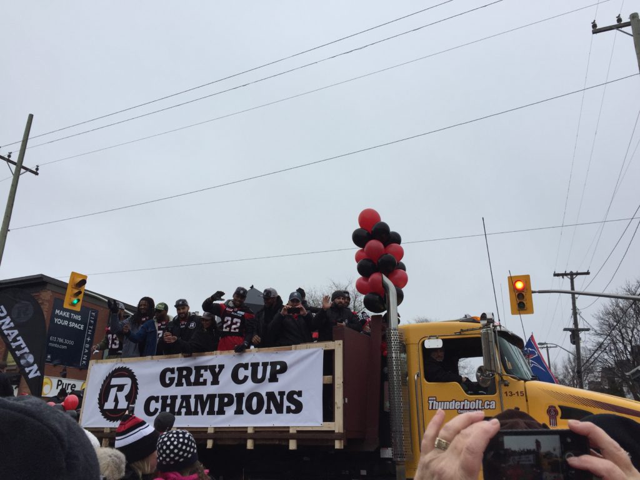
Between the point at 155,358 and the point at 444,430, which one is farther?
the point at 155,358

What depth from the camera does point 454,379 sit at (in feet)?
21.9

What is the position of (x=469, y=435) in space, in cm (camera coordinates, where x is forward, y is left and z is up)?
(116, -34, -44)

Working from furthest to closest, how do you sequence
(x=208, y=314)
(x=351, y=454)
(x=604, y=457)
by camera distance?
(x=208, y=314) > (x=351, y=454) > (x=604, y=457)

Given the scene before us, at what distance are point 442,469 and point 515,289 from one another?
14077mm

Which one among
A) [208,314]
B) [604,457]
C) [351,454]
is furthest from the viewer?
[208,314]

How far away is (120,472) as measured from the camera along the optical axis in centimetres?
272

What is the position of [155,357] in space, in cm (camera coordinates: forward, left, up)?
(813, 263, -187)

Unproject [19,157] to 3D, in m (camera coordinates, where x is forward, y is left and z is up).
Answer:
(17.77, 10.50, 2.87)

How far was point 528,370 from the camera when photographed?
22.6ft

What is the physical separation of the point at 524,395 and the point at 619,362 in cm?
4756

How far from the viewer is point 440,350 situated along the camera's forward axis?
688 cm

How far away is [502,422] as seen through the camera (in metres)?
1.69

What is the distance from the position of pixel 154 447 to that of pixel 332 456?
4.14m

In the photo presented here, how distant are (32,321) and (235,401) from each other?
14.7 feet

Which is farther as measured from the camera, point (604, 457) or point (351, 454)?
point (351, 454)

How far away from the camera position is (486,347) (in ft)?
19.3

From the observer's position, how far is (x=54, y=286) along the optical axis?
2714cm

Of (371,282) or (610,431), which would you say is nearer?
(610,431)

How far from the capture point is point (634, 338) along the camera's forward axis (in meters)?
44.0

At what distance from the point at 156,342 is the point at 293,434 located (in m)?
3.65

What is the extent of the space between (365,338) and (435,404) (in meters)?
1.28

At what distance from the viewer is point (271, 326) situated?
24.8 feet
